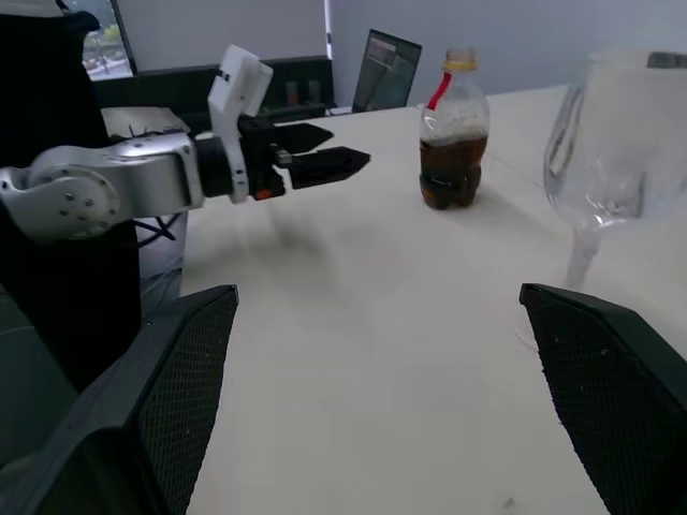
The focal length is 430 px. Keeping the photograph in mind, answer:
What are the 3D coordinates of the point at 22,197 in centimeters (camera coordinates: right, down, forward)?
(-22.5, -4.0, 29.8)

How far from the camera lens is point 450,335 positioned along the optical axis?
12.01 inches

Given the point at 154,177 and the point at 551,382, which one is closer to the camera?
the point at 551,382

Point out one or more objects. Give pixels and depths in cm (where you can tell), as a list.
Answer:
- bottle (457, 134): 39.5 cm
- glass (613, 149)

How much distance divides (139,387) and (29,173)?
327mm

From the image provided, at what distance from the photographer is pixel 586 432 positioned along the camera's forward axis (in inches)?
3.06

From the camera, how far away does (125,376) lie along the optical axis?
0.06m

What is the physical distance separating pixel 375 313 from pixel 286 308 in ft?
0.24

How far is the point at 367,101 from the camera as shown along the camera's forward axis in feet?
3.55

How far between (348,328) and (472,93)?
247mm

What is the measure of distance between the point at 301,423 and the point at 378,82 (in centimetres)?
93.2

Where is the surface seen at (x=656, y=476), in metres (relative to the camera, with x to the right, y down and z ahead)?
(0.047, 0.033, 0.062)

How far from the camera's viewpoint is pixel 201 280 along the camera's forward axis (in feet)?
1.24

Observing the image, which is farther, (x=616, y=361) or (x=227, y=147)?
(x=227, y=147)

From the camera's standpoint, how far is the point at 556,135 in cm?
22.8

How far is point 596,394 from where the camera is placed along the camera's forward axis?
75 millimetres

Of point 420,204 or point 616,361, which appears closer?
point 616,361

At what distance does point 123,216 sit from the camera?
327 mm
